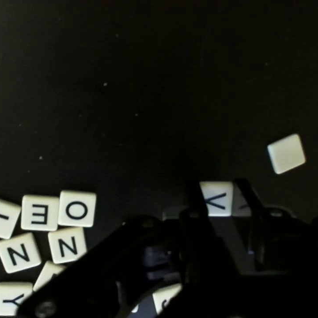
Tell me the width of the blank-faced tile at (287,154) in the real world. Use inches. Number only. 0.8
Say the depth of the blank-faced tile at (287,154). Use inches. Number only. 7.6
